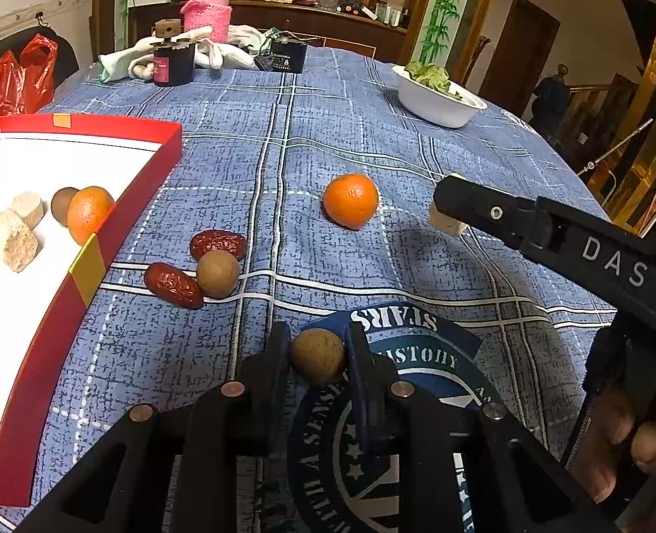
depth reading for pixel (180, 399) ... 10.5 centimetres
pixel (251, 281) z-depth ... 14.9 centimetres
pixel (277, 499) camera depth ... 8.7 centimetres
